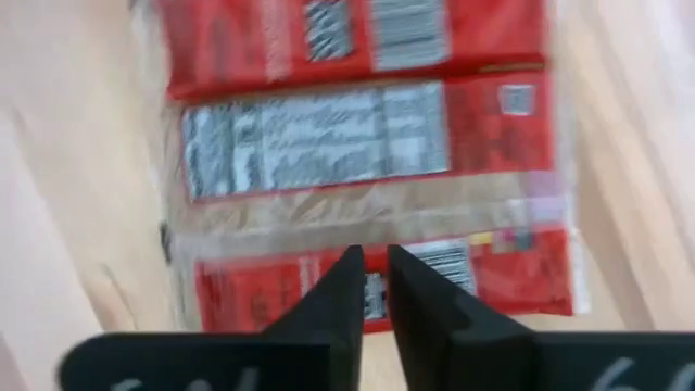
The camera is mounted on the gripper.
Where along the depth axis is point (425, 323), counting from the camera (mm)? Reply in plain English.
The distance between the lens and point (425, 323) is 71 millimetres.
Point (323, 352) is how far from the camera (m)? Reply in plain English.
The range from the camera to point (323, 352) is 0.034 metres.
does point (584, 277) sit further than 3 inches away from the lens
Yes.
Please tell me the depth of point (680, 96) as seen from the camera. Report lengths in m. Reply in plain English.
Measured from the camera, point (680, 96) is 0.158 metres away.
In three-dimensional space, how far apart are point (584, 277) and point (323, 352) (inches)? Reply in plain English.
The direct distance between point (584, 277) and point (323, 352) works out to 6.7 inches.
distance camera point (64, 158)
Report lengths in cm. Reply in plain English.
From the lens, point (64, 158) is about 15.2 centimetres away.
